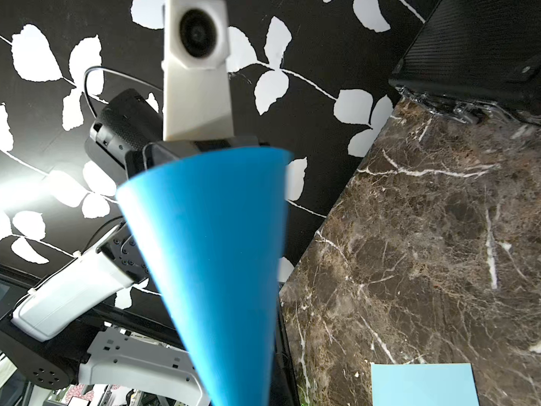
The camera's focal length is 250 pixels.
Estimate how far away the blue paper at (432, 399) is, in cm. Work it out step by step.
True span ≈ 11.4 cm
Endpoints: (373, 400), (477, 399)
Span in pixels = sqrt((477 - 373)^2 + (400 - 399)^2) = 104 px
Distance = focal length * true span / span in pixels = 250 * 11.4 / 104 = 27.4 cm
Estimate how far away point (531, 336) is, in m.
0.210
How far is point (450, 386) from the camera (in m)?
0.247
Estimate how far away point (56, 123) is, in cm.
56.5
